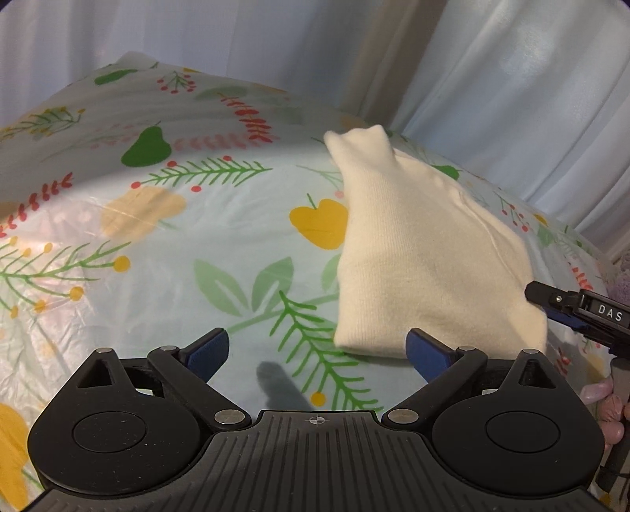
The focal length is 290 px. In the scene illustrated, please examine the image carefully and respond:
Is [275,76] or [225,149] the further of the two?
[275,76]

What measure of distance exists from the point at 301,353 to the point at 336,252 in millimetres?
98

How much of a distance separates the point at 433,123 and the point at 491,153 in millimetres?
141

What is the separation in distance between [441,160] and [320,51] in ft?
0.891

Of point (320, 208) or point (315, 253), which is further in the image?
point (320, 208)

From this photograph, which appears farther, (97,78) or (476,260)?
(97,78)

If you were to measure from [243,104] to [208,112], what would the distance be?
0.055 metres

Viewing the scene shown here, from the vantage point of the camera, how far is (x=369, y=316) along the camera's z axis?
0.180 m

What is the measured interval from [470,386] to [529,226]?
0.470m

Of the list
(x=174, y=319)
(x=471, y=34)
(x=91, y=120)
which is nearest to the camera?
(x=174, y=319)

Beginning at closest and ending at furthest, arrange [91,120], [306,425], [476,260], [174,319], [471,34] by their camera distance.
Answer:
[306,425]
[174,319]
[476,260]
[91,120]
[471,34]

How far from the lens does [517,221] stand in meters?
0.408

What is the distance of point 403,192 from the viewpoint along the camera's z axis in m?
0.252

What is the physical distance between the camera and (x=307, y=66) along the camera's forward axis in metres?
0.422

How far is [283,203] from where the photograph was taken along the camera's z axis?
274mm

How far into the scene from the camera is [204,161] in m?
0.281

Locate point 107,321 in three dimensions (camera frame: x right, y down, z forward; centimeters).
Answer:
(-13.7, 4.0, 15.6)

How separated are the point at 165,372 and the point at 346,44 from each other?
0.498 meters

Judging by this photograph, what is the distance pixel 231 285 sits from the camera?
0.673ft

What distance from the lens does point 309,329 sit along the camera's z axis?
201mm

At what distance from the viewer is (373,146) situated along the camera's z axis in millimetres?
317

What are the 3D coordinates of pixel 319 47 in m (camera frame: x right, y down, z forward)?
(0.007, -0.349, 0.391)

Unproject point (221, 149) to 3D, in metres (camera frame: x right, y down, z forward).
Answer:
(-0.105, -0.123, 0.300)
